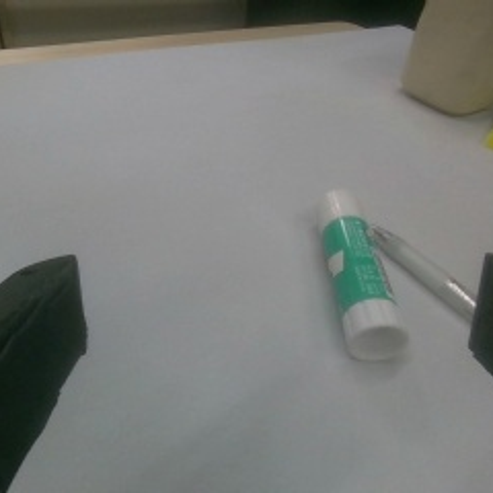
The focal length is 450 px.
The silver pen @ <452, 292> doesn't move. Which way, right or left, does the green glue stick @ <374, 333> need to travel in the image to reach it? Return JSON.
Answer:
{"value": "right"}
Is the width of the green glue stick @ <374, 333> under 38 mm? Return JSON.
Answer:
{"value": true}
